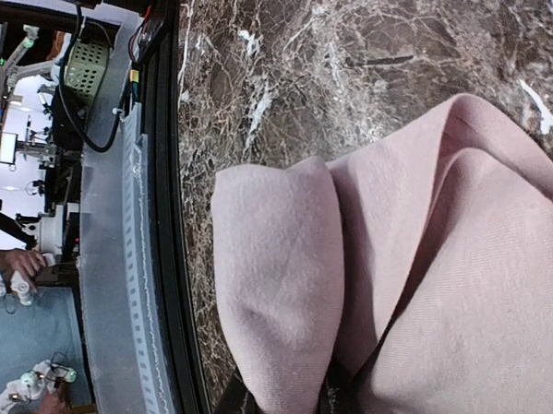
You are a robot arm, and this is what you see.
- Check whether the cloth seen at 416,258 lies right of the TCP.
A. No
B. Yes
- B
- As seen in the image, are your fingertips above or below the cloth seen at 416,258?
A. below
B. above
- A
